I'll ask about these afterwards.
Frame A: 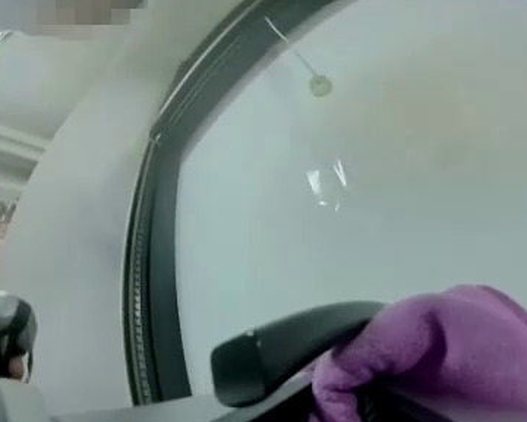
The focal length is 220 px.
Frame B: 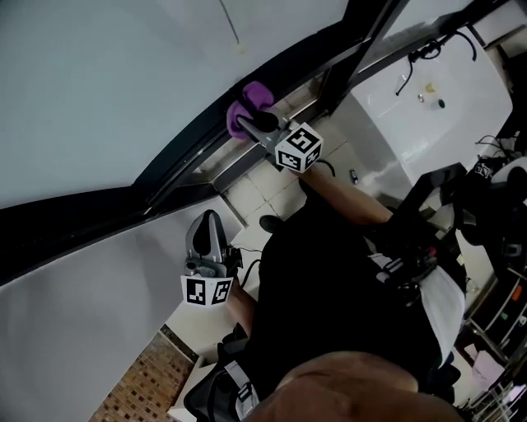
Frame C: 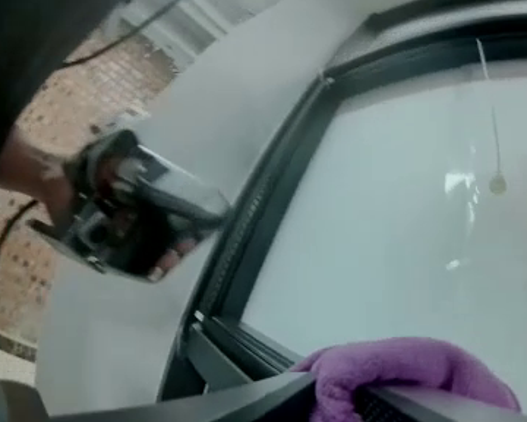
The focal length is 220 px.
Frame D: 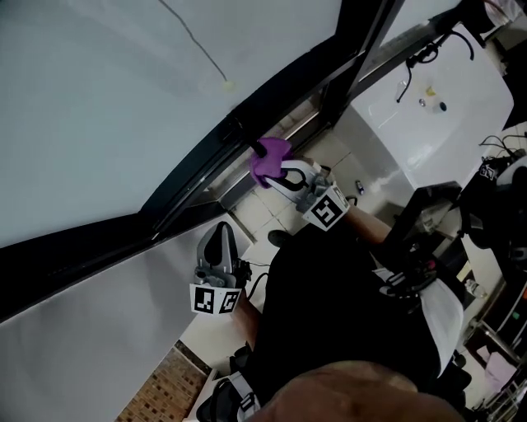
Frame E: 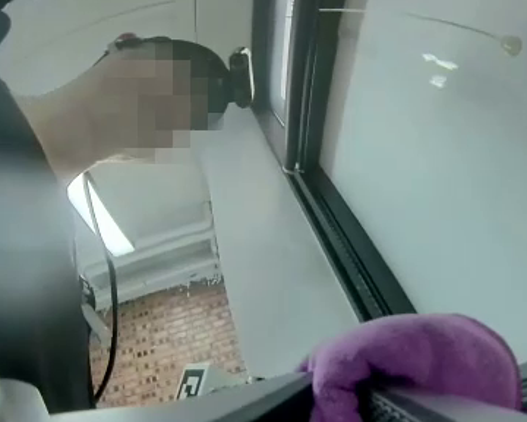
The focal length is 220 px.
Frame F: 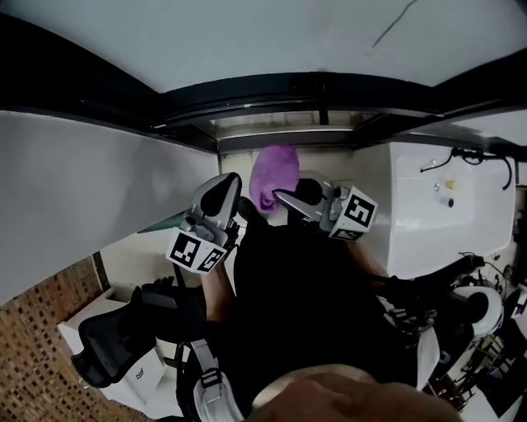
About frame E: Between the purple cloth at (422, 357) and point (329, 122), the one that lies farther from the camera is point (329, 122).
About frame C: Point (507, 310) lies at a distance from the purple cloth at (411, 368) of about 0.209 m.
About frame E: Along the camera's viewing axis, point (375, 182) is 0.451 m out.
